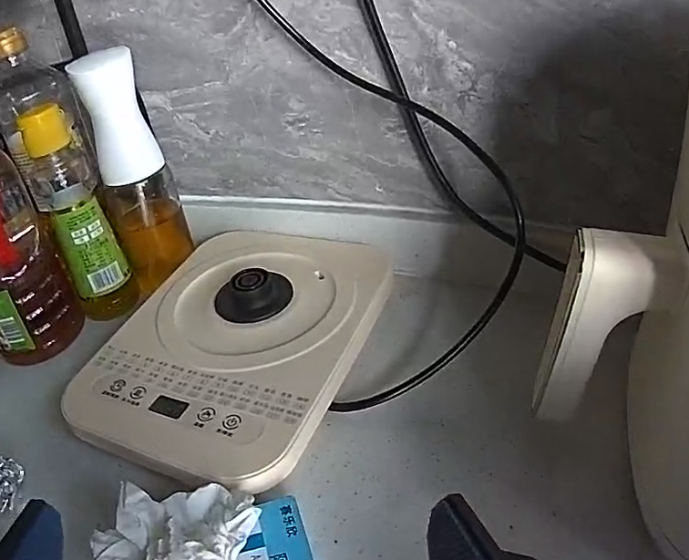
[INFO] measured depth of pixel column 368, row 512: 28.2 cm
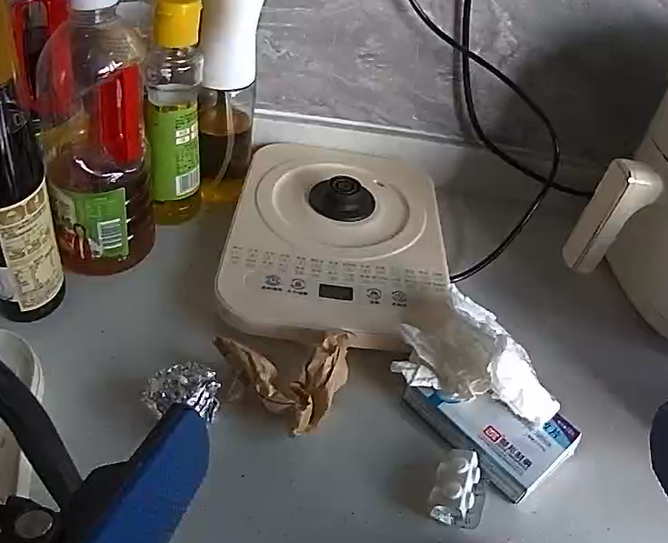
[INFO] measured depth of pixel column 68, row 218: 36.9 cm
